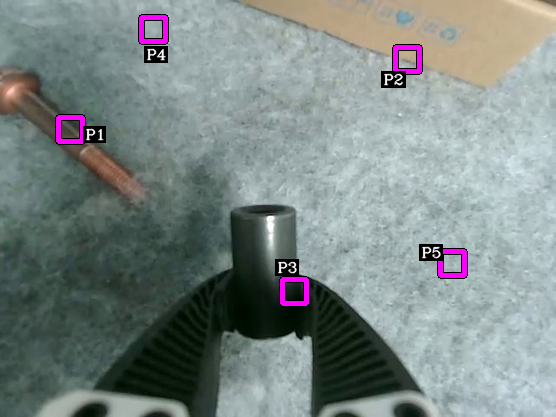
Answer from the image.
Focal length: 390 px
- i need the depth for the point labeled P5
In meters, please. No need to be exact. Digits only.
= 0.18
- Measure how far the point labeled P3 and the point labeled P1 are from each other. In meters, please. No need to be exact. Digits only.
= 0.11
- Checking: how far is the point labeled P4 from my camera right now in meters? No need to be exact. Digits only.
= 0.18
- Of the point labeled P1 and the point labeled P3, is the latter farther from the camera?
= No
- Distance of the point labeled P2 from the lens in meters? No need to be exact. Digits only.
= 0.20
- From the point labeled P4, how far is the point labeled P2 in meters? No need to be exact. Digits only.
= 0.13
